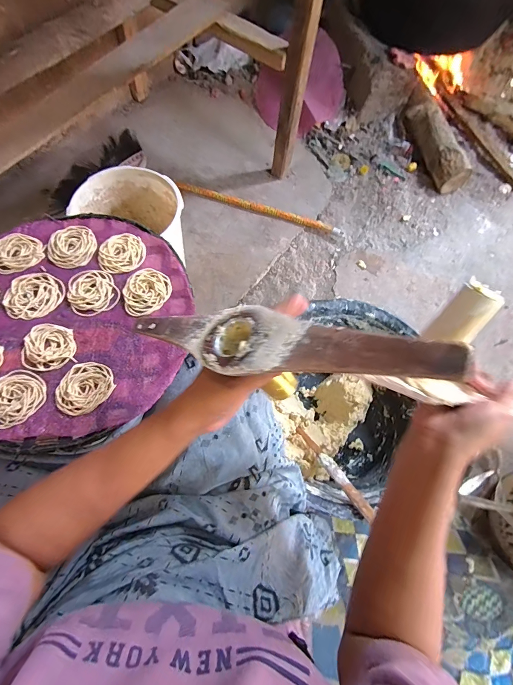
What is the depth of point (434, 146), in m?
1.037
